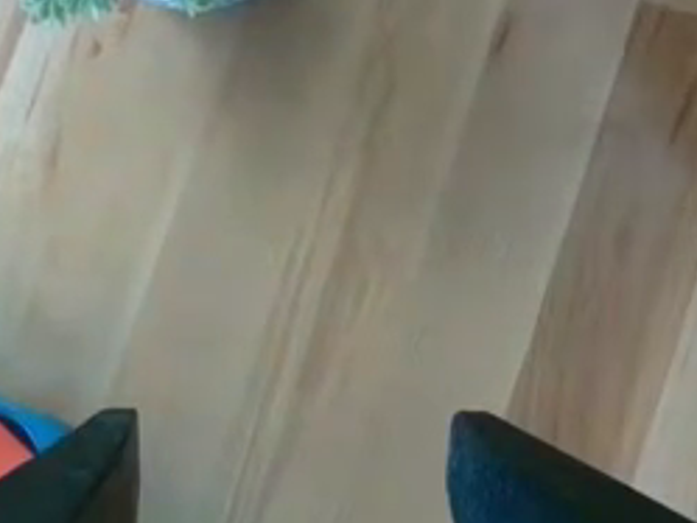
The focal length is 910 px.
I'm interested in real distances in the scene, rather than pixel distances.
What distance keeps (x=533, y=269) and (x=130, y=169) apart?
0.153m

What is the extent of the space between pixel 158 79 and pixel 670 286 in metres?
0.199

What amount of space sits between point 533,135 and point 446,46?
46 mm

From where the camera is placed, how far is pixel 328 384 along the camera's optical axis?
320 millimetres

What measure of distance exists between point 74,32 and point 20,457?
17.1 cm

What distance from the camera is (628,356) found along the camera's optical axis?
0.312 meters

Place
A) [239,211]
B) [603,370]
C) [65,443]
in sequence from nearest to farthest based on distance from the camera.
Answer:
1. [65,443]
2. [603,370]
3. [239,211]

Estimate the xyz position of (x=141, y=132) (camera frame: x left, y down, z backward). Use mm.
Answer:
(80, -50, -345)

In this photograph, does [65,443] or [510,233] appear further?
[510,233]

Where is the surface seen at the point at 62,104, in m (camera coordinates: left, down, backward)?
(0.113, -0.062, -0.351)

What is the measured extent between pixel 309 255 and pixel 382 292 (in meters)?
0.029

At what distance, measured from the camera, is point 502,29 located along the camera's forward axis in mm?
338

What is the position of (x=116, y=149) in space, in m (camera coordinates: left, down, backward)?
(0.090, -0.043, -0.345)

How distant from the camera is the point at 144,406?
32.5cm

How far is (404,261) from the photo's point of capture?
32.6cm

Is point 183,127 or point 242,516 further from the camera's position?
point 183,127

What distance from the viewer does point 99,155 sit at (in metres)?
0.345

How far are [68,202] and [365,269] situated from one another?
4.64 inches

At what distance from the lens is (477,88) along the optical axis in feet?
1.099

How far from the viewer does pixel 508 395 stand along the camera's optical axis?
1.029ft

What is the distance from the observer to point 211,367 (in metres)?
0.325

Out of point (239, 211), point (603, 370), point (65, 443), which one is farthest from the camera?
point (239, 211)
